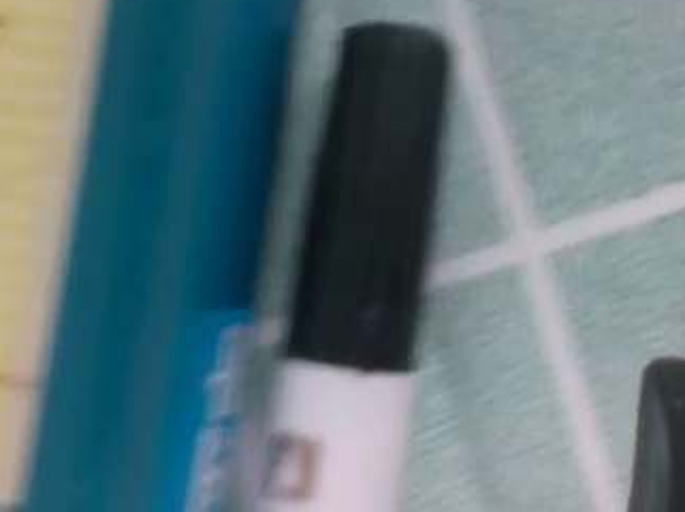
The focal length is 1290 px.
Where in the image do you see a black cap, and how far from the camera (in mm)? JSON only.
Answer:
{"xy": [372, 216], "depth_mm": 143}

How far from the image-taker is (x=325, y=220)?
14.4 cm

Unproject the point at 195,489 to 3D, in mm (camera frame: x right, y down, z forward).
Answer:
(-16, 25, 142)

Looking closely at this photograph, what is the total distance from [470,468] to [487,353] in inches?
0.54

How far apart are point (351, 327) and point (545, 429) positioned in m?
0.027

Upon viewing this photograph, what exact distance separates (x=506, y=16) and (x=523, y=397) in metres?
0.045

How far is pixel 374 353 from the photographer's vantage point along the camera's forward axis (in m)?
0.142

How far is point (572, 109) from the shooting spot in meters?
0.150

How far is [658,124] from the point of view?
14.8 cm

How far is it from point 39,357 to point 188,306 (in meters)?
0.017

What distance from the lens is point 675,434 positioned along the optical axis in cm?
9.5

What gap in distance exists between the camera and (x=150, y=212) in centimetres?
13.7

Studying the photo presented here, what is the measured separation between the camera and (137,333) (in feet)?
0.451

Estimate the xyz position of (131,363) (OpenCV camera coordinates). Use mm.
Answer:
(-22, 11, 138)

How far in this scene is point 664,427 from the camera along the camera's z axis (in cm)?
9.7
